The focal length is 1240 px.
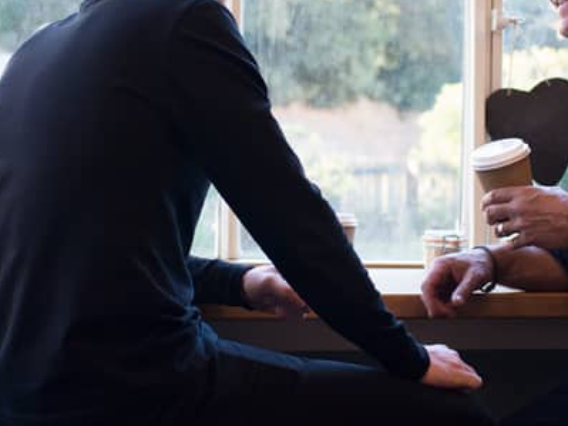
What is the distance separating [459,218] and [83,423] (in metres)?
1.67

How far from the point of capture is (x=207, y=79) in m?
1.65

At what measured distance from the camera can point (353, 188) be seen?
3118 mm

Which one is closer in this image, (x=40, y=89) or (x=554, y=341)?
(x=40, y=89)

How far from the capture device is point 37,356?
165 cm

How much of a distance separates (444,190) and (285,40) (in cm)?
55

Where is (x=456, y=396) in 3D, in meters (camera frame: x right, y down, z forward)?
(0.26, 0.28, 1.88)

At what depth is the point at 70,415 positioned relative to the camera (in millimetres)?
1655

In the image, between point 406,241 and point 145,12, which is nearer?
point 145,12

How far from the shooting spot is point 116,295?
1.62m

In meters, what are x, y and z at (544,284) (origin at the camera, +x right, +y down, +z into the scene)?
(0.47, 0.13, 2.25)

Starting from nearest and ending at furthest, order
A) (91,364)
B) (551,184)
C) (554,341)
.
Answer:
(91,364) → (554,341) → (551,184)

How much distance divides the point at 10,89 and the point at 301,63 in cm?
140

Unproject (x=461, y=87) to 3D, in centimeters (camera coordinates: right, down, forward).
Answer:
(45, -32, 314)

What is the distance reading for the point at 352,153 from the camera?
123 inches

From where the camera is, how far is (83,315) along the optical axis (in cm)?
161

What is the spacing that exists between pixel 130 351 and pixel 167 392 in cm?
8

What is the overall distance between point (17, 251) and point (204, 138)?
29 cm

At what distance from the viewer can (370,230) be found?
10.2 ft

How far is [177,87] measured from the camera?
64.9 inches

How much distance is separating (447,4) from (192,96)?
1.62 meters

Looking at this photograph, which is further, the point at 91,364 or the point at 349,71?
the point at 349,71

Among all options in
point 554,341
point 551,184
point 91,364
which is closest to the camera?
point 91,364
